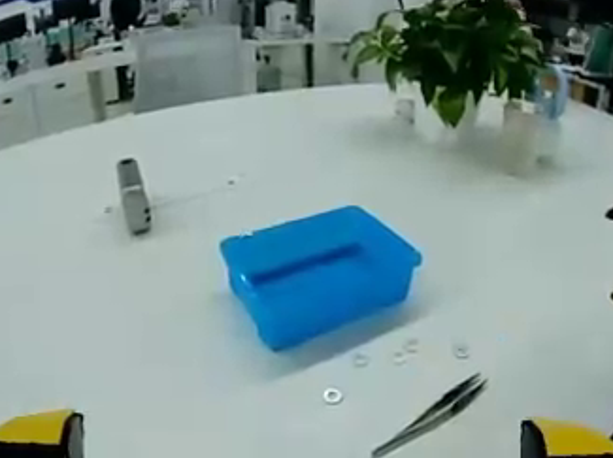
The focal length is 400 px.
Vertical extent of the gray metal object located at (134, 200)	7.2 cm
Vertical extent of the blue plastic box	5.2 cm
